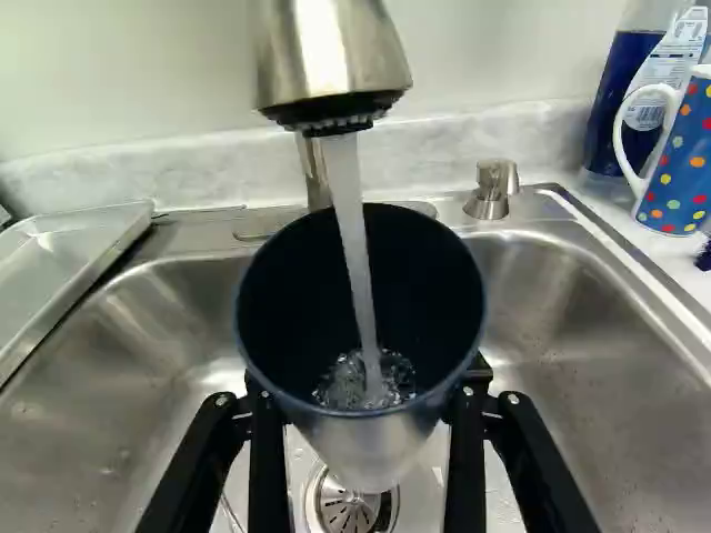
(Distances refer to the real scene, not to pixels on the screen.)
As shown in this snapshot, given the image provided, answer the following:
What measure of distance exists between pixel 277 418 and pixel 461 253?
0.10m

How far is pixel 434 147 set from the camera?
34.9 centimetres

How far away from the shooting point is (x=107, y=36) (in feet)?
0.92

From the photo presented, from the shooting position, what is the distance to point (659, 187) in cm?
24.3

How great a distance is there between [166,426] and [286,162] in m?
0.38

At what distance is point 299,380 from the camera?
0.483 feet

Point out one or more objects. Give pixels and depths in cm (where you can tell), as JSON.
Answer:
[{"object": "faucet", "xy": [333, 54], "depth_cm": 6.8}, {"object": "sink", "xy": [122, 355], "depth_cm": 27.5}, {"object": "cup", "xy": [367, 444]}, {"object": "drain", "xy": [339, 513], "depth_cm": 29.2}, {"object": "metal tray", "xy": [78, 261]}, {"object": "soap pump", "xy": [491, 191], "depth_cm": 29.6}]

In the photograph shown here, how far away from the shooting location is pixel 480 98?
0.34 m

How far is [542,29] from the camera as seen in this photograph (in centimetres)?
28.7

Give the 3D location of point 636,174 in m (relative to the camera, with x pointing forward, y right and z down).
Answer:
(0.272, 0.290, -0.109)

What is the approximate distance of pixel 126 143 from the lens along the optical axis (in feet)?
1.15

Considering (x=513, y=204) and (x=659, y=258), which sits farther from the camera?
(x=513, y=204)

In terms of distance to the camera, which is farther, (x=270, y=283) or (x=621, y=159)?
(x=621, y=159)

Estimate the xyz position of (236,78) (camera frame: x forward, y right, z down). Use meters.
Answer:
(0.317, -0.157, -0.243)

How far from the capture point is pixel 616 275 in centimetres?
22.6

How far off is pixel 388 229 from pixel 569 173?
1.226 ft

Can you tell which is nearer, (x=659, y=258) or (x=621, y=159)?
(x=659, y=258)

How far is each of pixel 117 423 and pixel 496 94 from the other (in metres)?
0.58
